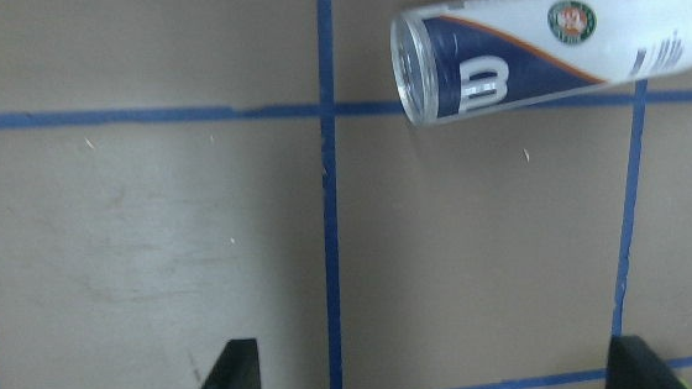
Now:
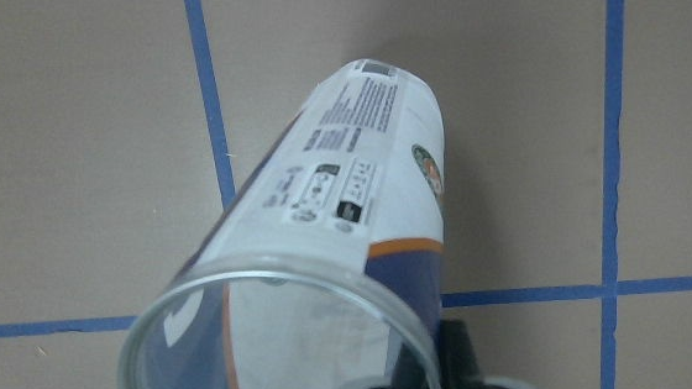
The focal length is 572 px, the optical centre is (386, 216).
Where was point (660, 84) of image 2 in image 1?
out of view
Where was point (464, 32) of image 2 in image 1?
out of view
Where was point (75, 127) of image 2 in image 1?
out of view
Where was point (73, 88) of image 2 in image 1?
out of view
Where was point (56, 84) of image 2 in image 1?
out of view
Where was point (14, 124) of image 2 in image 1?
out of view
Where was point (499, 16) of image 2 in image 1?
out of view
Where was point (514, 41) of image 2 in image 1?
out of view
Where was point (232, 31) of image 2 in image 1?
out of view
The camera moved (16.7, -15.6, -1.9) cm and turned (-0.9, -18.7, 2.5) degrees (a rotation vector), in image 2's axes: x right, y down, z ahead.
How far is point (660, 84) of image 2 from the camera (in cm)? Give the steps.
Same point in image 1: out of view, so can't triangulate
Depth ≈ 31.3 cm
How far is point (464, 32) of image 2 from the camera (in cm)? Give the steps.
Same point in image 1: out of view, so can't triangulate
Depth ≈ 31.0 cm
